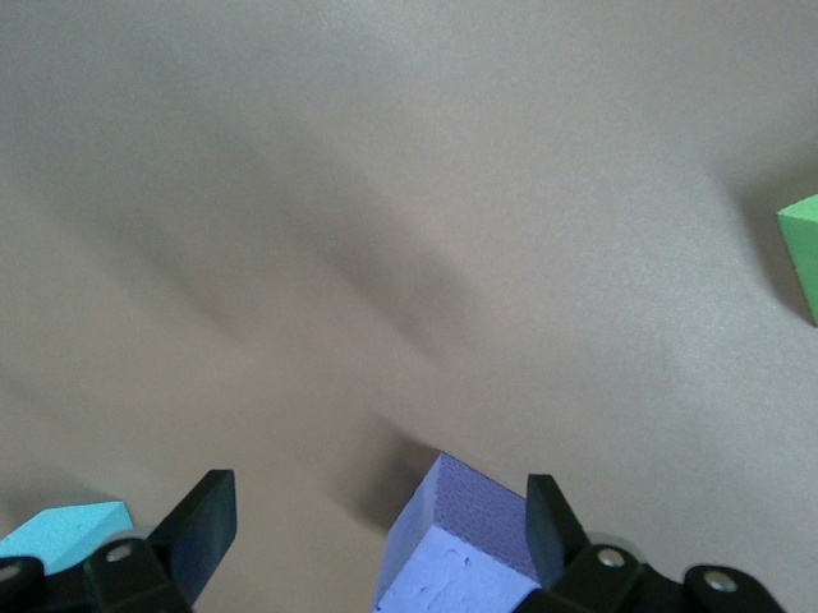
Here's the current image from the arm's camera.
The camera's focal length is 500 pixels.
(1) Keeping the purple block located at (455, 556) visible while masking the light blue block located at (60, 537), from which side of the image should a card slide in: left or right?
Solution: left
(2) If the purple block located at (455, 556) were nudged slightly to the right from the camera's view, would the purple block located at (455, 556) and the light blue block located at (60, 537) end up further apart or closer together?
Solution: further apart
